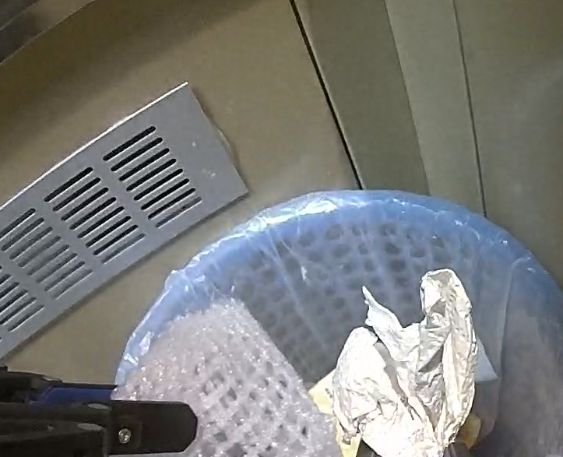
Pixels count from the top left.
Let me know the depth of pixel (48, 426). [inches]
about 5.3 in

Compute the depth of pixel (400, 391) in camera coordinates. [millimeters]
about 133 mm

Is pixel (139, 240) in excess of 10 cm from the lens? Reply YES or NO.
YES

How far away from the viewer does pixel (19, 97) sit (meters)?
about 0.245 m

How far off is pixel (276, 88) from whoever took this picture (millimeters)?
about 294 mm

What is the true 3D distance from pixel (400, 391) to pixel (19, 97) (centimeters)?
about 21.2 cm

